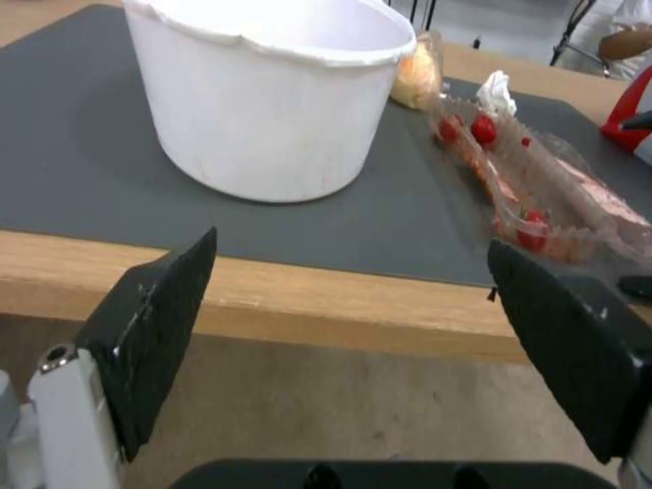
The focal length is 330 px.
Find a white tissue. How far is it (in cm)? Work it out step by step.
Pixel: (494, 99)
Edges: (478, 99), (508, 91)
Span in the image = √((508 - 478)² + (99 - 91)²) = 31 px
Actual span ≈ 4.3 cm
Depth = focal length × actual span / span in the image = 330 × 4.3 / 31 = 45.8 cm
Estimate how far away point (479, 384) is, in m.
1.19
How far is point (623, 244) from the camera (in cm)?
26.8
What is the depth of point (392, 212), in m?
0.27
